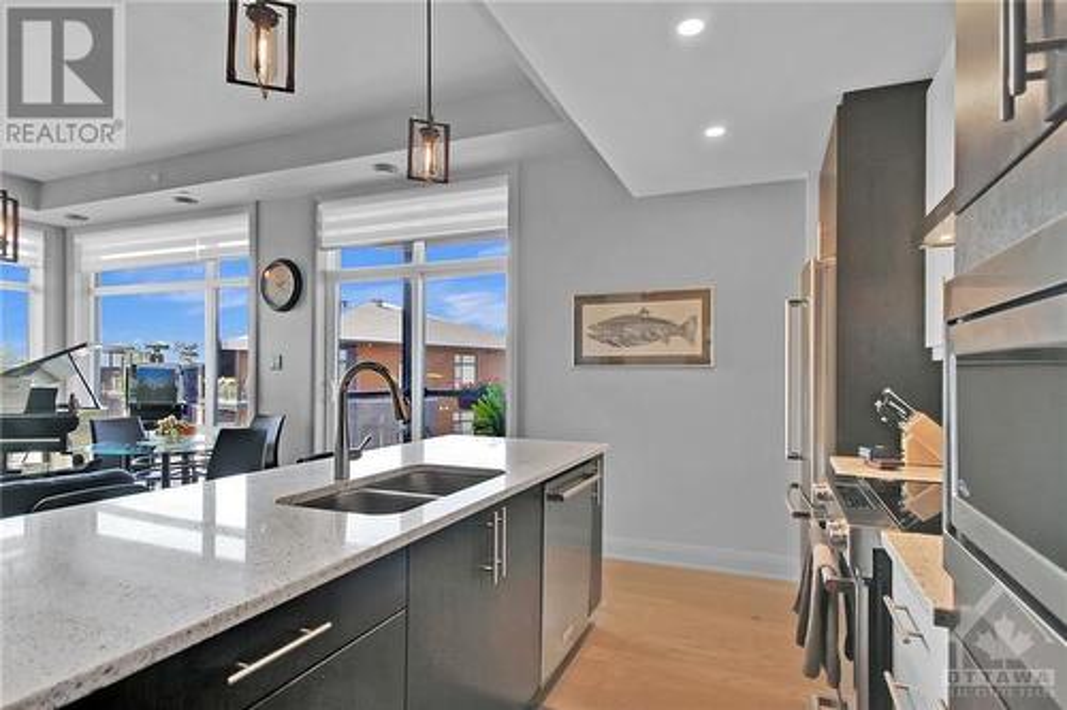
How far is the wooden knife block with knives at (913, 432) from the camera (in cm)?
237.3
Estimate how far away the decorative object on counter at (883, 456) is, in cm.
251.4
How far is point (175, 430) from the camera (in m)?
4.838
